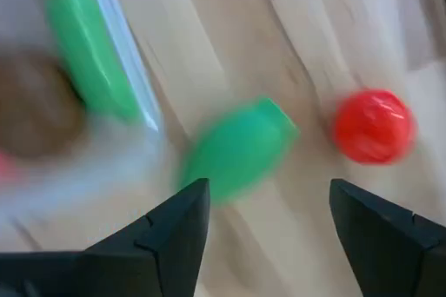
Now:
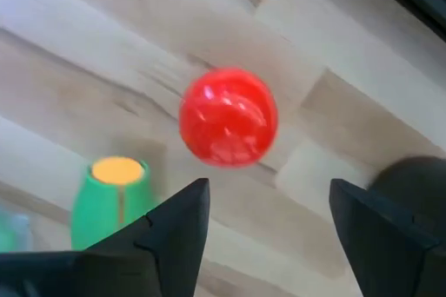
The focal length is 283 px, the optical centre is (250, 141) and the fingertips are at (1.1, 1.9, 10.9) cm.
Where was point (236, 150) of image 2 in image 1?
[379, 150]
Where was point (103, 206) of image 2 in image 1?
[268, 128]
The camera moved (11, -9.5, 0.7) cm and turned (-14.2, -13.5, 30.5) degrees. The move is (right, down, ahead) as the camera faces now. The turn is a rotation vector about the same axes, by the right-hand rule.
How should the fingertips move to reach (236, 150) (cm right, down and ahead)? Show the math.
Same point in image 1: (379, 150)
Lens distortion: small
With the camera's turn undone = (379, 150) rotated by (14.2, 13.5, -30.5) degrees = (441, -25)
Parallax in x = 441 - 236 = 205 px
Pixels from centre = 441 - 250 = 191 px
Depth = (focal length × move right - pixels from centre × move ahead) / parallax = (283 × 11 - 191 × 0.7) / 205 = (3113 - 133.7) / 205 = 2979.3 / 205 = 14.5 cm
Right of the camera = (x - centre x) × depth / focal length = (236 - 250) × 14.5 / 283 = -0.7 cm
Down from the camera = (y - centre y) × depth / focal length = (150 - 141) × 14.5 / 283 = 0.5 cm
Offset = (right, down, depth) - fingertips = (-0.7, 0.5, 14.5) - (1.1, 1.9, 10.9) = (-1.8, -1.4, 3.6) cm
Between the fingers? no
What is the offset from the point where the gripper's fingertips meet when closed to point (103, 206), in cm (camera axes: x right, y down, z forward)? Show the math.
Same point in image 1: (268, 128)
Lens distortion: small
With the camera's turn undone = (268, 128) rotated by (14.2, 13.5, -30.5) degrees = (307, 30)
Parallax in x = 307 - 103 = 204 px
Pixels from centre = 307 - 250 = 57 px
Depth = (focal length × move right - pixels from centre × move ahead) / parallax = (283 × 11 - 57 × 0.7) / 204 = (3113 - 39.9) / 204 = 3073.1 / 204 = 15.1 cm
Right of the camera = (x - centre x) × depth / focal length = (103 - 250) × 15.1 / 283 = -7.8 cm
Down from the camera = (y - centre y) × depth / focal length = (206 - 141) × 15.1 / 283 = 3.5 cm
Offset = (right, down, depth) - fingertips = (-7.8, 3.5, 15.1) - (1.1, 1.9, 10.9) = (-8.9, 1.6, 4.2) cm
Between the fingers? no
